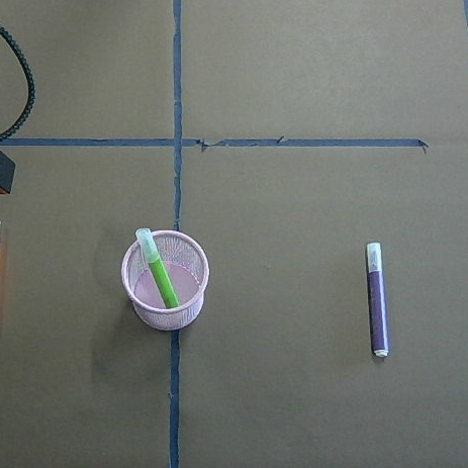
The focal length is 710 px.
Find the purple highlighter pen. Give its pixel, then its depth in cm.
(374, 256), 84.0 cm
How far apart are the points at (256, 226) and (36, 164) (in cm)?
28.6
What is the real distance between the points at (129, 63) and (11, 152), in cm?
19.6
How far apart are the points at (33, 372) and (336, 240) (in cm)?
38.6
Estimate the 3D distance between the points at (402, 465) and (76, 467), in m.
0.352
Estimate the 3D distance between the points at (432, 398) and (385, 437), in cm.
7.0
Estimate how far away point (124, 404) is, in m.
0.784
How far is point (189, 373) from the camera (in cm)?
79.5
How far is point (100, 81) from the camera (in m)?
0.929
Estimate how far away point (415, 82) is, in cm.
93.4
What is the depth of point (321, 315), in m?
0.820
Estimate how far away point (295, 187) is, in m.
0.877
